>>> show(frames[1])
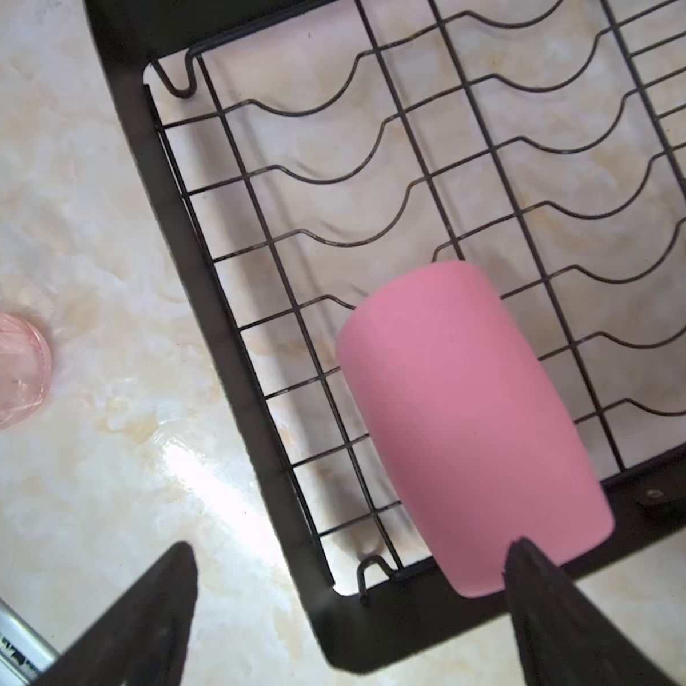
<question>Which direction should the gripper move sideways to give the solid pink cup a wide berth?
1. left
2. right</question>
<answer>1</answer>
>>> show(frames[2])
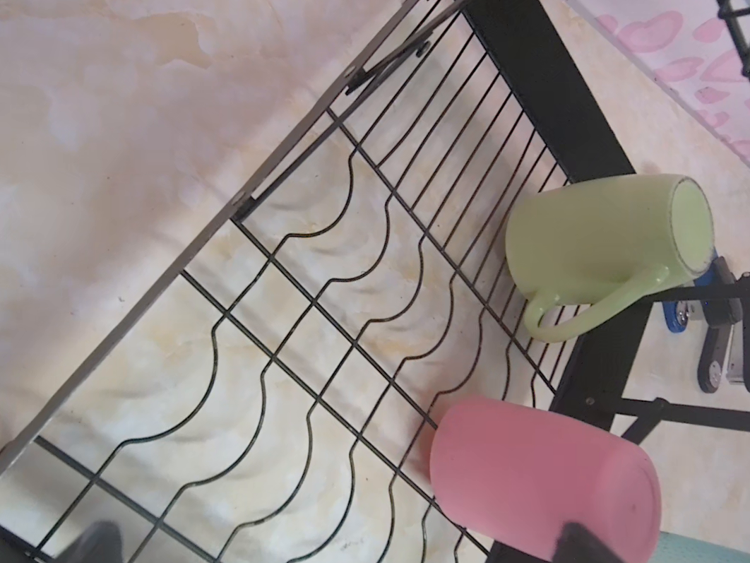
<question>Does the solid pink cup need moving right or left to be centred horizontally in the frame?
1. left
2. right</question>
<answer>1</answer>
